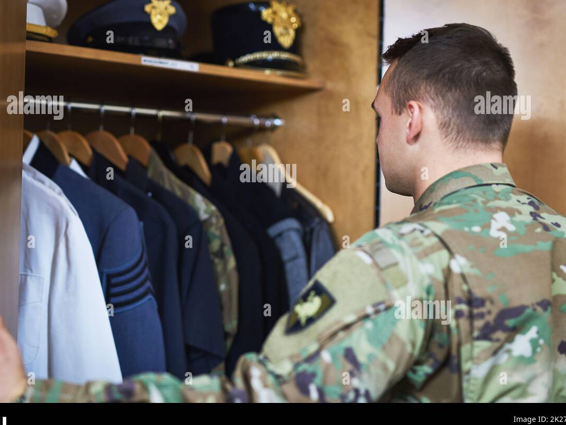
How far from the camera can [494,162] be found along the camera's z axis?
1.07m

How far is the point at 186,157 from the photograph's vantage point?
1.94m

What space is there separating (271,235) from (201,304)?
335 millimetres

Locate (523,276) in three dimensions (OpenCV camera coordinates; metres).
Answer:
(0.31, 0.08, 0.91)

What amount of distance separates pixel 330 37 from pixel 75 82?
0.71 meters

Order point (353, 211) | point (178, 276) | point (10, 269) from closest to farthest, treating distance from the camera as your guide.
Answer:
point (10, 269) → point (178, 276) → point (353, 211)

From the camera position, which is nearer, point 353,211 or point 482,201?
point 482,201

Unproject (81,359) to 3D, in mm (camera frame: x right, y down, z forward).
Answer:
(-385, 281, 1335)

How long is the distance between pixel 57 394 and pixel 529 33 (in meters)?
1.43

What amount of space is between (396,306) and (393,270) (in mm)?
47

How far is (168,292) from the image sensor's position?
156 cm

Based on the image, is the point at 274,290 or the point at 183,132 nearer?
the point at 274,290

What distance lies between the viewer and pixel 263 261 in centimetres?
178

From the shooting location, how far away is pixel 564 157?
1720mm

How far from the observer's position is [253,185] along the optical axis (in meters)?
1.93

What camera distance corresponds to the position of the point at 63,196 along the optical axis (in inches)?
54.8

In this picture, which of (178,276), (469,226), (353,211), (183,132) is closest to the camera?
(469,226)

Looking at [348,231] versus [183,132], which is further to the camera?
[183,132]

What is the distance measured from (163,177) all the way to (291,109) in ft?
1.59

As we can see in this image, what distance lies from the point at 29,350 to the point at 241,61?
98 centimetres

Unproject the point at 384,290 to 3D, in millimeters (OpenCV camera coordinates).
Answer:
(120, 91, 829)

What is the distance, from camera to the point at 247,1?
2.08m

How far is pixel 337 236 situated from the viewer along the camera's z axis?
6.40ft
